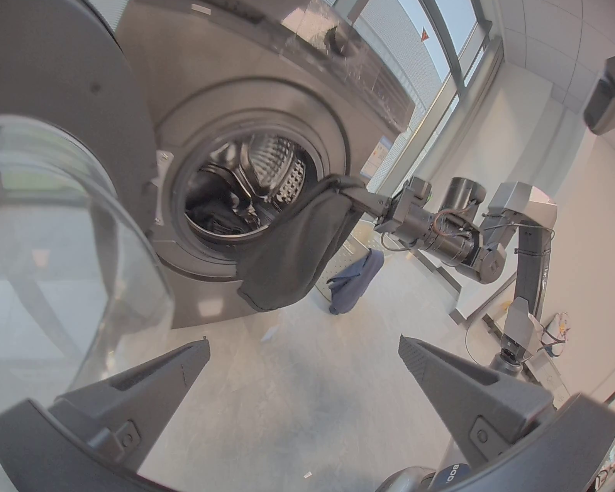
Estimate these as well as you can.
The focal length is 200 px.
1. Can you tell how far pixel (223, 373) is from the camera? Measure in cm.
50.2 centimeters
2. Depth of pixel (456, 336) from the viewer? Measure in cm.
137.2 centimeters
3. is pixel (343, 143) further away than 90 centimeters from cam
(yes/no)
no
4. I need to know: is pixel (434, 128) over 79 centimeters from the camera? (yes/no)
yes
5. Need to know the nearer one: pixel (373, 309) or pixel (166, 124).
pixel (166, 124)
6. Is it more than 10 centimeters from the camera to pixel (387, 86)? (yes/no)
yes
